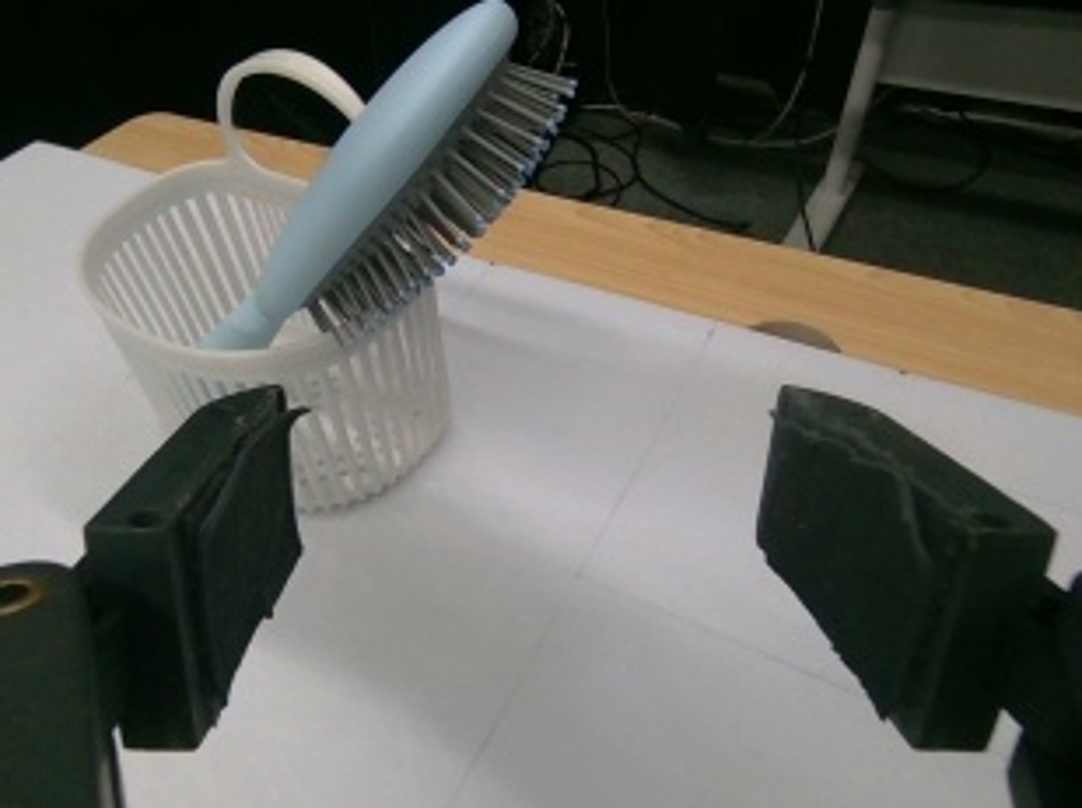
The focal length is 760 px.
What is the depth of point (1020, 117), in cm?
164.1
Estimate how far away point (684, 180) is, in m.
1.630
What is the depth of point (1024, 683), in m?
0.068
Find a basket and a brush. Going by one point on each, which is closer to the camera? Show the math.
Basket: pixel (176, 246), depth ≈ 32.2 cm
Brush: pixel (435, 155), depth ≈ 17.7 cm
Comparison: 17.7 < 32.2
Answer: brush
